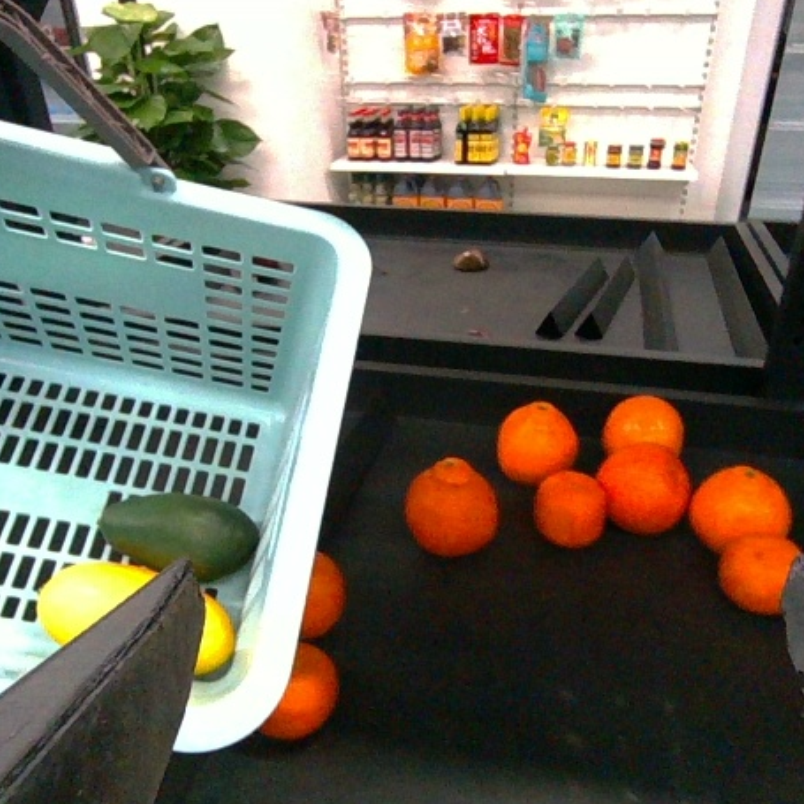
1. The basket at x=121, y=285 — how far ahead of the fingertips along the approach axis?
approximately 36.3cm
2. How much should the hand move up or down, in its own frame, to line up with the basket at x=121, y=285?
8.4cm down
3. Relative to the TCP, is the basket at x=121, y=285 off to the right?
no
